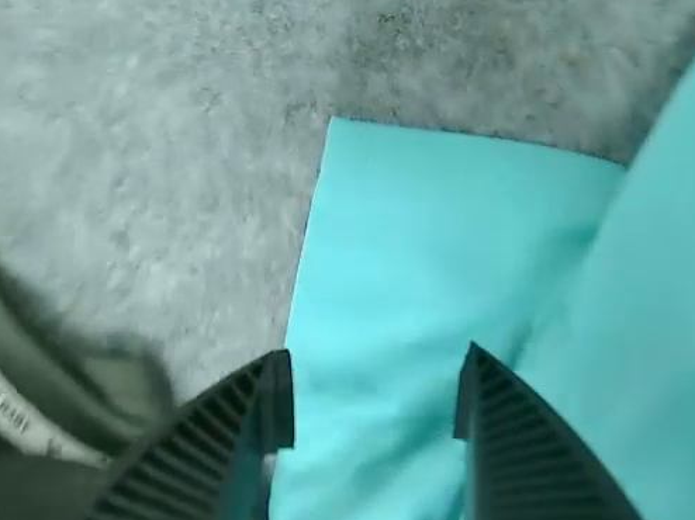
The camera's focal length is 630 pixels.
Need depth of the spot at pixel (469, 198) from the camera. Report lengths in cm.
Answer: 20 centimetres or so.
what is distance of the spot at pixel (268, 392) to the camera
Report lengths in cm.
Answer: I'd say 12 centimetres.
Quick one: depth of the spot at pixel (322, 357)? Report lengths in cm.
Answer: 21 centimetres or so.
Would you say the spot at pixel (408, 482) lies more than 13 centimetres from where the camera is?
Answer: yes
What's the range from the camera to the spot at pixel (289, 325)? Report lengths in cm.
Answer: 21 centimetres from the camera.
What is the distance between the camera and the spot at pixel (383, 68)? Report lengths in cm.
Answer: 20 centimetres, roughly.
From the camera, how far is the spot at pixel (145, 194)? Report lengths in cm.
Answer: Its depth is about 21 centimetres.
